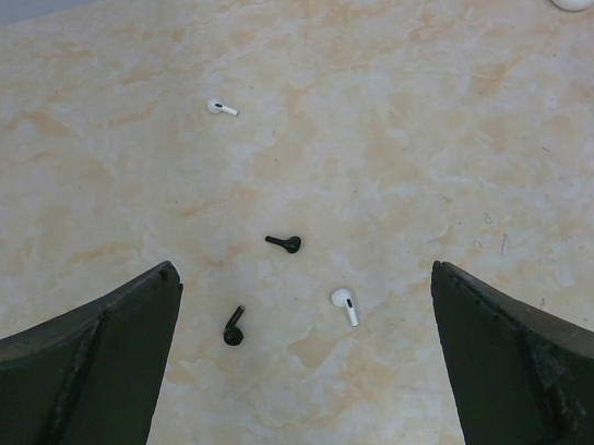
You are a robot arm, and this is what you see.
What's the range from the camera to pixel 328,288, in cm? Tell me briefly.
Roughly 36.5cm from the viewpoint.
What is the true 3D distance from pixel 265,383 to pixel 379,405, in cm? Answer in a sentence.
I get 9.1cm.
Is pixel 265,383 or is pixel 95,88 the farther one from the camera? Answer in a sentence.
I think pixel 95,88.
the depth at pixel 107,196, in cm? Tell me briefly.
42.0cm or so.
